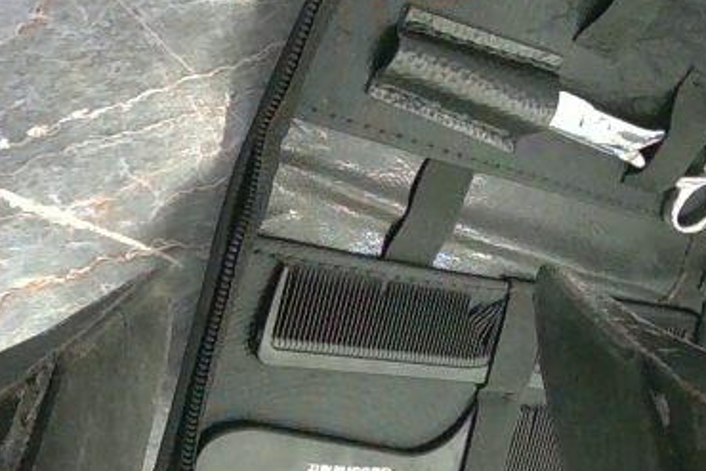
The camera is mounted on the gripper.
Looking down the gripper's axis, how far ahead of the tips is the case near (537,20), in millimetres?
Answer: about 79 millimetres
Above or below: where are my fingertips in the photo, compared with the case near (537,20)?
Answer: below
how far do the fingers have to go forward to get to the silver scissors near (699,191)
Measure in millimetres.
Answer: about 85 millimetres
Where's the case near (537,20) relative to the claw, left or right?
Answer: right
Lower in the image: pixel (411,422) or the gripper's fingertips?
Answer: pixel (411,422)
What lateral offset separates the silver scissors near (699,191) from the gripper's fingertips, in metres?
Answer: right: 0.120 metres
